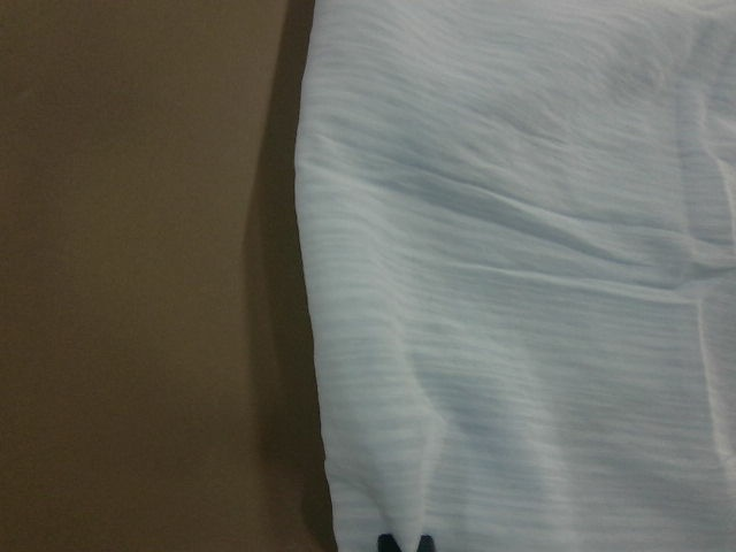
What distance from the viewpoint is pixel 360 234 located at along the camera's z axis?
18.1cm

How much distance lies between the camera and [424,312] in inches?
7.53

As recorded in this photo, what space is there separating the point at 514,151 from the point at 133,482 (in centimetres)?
17.7

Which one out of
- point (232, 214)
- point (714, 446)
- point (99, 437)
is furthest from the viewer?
point (714, 446)

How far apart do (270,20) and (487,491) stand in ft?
0.621

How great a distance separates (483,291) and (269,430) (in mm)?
91

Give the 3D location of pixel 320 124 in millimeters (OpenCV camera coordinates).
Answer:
(-17, -54, 188)

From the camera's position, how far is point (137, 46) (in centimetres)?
18.8

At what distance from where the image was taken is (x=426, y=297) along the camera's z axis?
0.193 meters

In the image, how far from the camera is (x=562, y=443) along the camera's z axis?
0.197 meters

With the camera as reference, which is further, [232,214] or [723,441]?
[723,441]

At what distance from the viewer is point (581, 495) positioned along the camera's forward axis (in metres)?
0.195

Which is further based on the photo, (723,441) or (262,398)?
(723,441)

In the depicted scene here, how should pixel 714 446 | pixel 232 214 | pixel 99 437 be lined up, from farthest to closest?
pixel 714 446, pixel 232 214, pixel 99 437

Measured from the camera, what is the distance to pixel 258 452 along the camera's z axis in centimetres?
17.2

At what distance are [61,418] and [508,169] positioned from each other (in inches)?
6.96

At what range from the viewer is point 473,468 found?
0.609 feet

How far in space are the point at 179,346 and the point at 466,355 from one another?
0.323ft

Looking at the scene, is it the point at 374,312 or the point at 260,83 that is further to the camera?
the point at 260,83

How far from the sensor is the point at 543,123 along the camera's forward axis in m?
0.216

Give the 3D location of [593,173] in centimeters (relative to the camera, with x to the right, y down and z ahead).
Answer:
(9.2, -4.4, 21.9)

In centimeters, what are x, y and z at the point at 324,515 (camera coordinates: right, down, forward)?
(-1.4, 7.7, 17.3)

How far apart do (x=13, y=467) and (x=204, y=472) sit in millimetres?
54
